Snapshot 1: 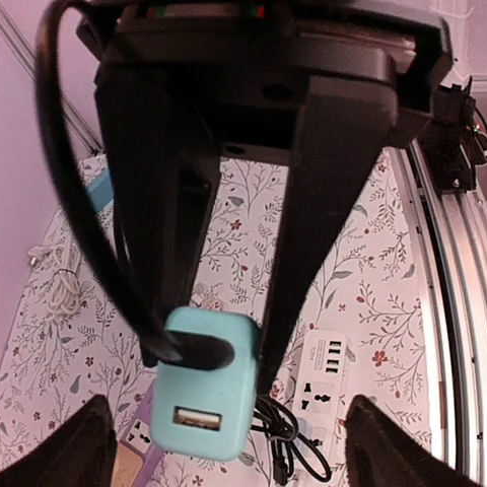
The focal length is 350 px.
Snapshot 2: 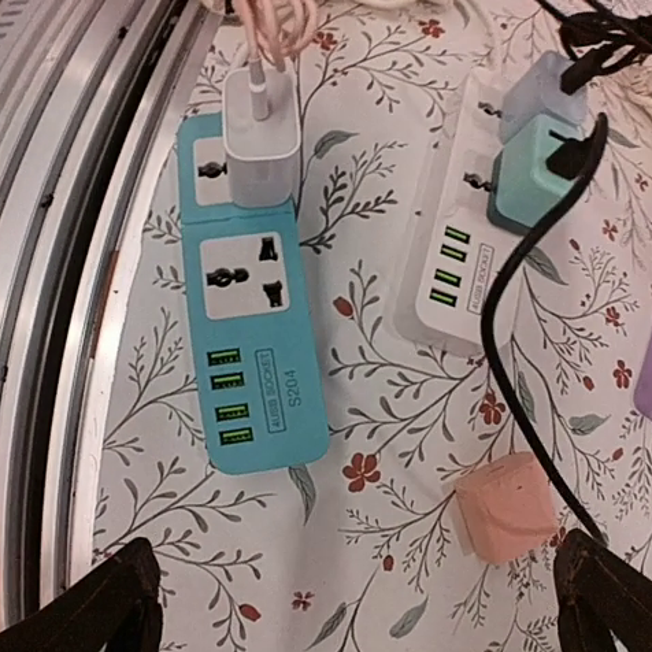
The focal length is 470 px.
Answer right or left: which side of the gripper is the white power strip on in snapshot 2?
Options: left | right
right
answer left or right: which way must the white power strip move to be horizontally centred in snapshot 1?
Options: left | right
left
